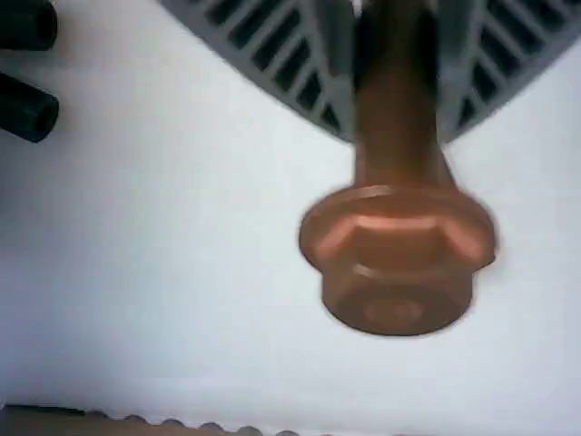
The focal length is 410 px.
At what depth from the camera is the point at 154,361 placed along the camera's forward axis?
295 millimetres

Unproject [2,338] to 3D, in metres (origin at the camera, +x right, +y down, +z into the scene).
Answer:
(-0.206, 0.086, 0.293)

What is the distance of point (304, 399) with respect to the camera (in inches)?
11.66

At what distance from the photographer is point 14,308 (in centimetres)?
29.8

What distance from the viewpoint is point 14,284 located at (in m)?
0.301

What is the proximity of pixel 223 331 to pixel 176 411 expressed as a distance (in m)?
0.062

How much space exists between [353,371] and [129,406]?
0.161m

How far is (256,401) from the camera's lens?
0.294 m

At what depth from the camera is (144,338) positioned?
0.979 feet

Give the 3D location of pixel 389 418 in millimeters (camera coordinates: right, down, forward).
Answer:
(72, 144, 297)

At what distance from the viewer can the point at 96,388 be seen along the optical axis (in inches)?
11.38

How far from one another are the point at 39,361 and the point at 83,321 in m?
0.039

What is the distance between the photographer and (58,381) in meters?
0.289

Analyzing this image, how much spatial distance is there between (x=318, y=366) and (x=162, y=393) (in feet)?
0.367
